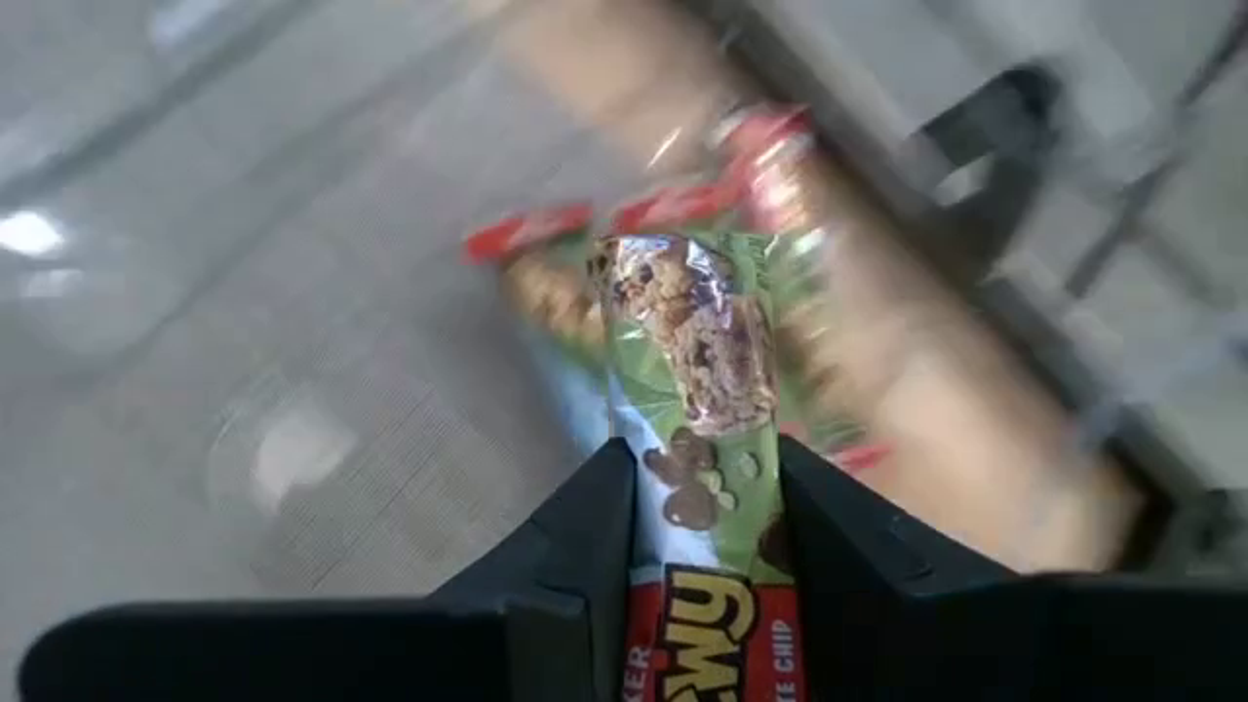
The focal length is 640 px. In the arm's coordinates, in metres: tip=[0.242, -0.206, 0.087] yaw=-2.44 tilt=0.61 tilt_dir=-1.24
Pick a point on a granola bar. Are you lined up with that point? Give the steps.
Granola bar: pixel (687, 361)
Where the gripper would land if lowered vertically: (695, 459)
Offset right in the picture: about -0.008 m
Offset up in the picture: about 0.014 m
Picture right, in the arm's axes = (cos(yaw), sin(yaw)) = (cos(-2.44), sin(-2.44)) = (-0.764, -0.645)
Picture up, in the arm's axes = (-sin(yaw), cos(yaw)) = (0.645, -0.764)
Move = offset right * picture right + offset up * picture up = -0.008 * (-0.764, -0.645) + 0.014 * (0.645, -0.764) = (0.015, -0.006) m
New position = tip + move = (0.242, -0.206) + (0.015, -0.006) = (0.257, -0.212) m
Length of the move = sqrt(0.015^2 + (-0.006)^2) = 0.016 m
Lined up (within 0.02 m)? 0.016 < 0.02, so yes
